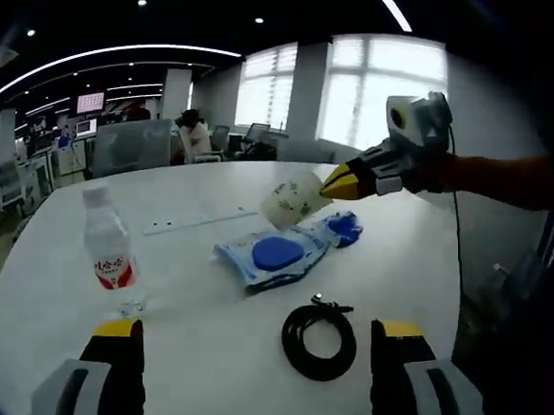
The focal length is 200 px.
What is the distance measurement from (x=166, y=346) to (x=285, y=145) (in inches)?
129.98

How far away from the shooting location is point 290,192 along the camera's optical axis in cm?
27.5

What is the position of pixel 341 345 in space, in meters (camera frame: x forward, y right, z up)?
(0.210, 0.088, -0.177)

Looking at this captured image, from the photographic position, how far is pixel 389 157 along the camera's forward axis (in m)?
0.24

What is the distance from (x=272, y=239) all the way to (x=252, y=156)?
2490 mm

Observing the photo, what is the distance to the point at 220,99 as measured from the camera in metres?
4.72

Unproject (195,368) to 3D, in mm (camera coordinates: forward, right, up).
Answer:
(158, -91, -178)

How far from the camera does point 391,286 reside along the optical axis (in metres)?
0.32

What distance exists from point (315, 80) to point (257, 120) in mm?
1571

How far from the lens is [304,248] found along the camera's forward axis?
39.5 centimetres

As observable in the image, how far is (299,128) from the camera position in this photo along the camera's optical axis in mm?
3161

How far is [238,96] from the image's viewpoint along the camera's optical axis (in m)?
4.26

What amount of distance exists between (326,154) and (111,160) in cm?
270.9

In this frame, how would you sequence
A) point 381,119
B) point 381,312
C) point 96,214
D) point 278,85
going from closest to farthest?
point 96,214, point 381,312, point 381,119, point 278,85

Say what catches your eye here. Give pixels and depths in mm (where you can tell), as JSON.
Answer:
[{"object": "coiled black cable", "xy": [320, 330]}, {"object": "white desk", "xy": [208, 367], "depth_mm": 165}]

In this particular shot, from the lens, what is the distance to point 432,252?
0.46m

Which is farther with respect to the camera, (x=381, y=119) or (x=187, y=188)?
(x=381, y=119)
